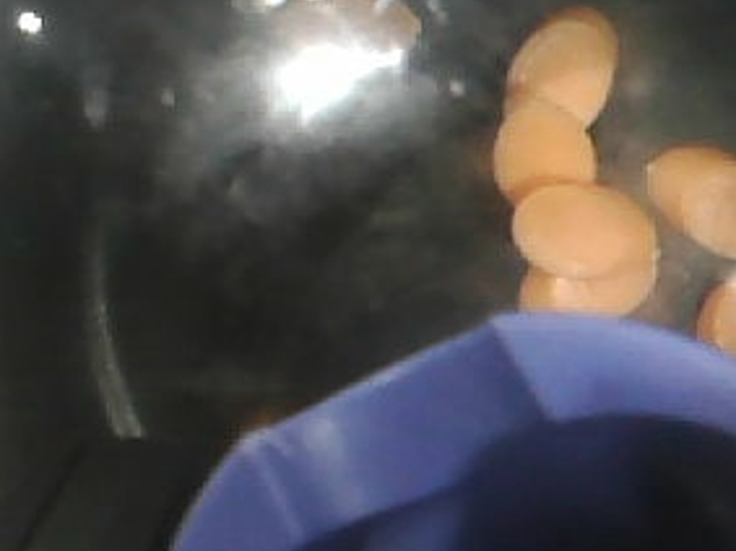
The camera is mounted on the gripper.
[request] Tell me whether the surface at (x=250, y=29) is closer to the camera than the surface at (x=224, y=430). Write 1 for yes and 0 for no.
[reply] 1
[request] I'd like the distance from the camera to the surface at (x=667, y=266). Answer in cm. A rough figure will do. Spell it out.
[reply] Twenty-two centimetres
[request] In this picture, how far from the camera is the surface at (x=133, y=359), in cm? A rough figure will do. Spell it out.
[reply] Twenty-four centimetres
